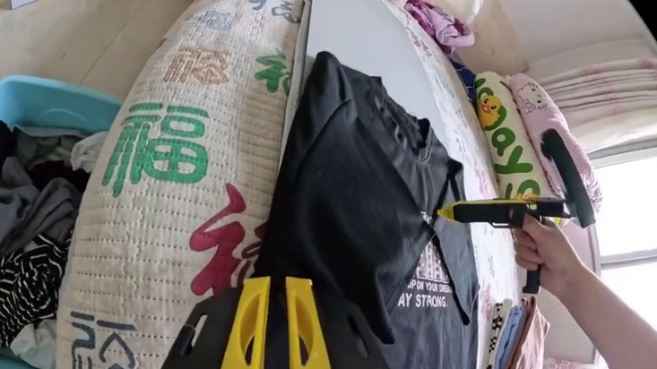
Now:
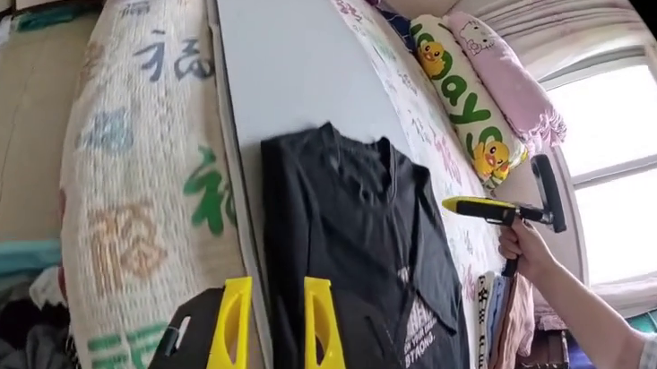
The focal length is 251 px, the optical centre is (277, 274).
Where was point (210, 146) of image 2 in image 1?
[283, 51]
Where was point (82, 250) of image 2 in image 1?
[164, 60]
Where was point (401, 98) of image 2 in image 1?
[450, 120]
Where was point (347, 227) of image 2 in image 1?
[379, 141]
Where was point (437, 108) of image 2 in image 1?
[484, 152]
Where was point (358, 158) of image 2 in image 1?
[400, 115]
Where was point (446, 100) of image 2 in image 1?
[494, 150]
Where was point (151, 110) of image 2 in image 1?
[248, 21]
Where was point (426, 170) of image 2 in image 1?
[460, 166]
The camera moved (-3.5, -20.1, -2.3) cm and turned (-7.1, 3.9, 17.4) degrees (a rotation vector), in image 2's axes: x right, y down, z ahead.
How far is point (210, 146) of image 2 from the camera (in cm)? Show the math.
Same point in image 1: (283, 51)
Lens distortion: too large to triangulate
Depth ≈ 26.4 cm
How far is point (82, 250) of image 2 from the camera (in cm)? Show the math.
Same point in image 1: (164, 60)
Lens distortion: too large to triangulate
Depth ≈ 19.6 cm
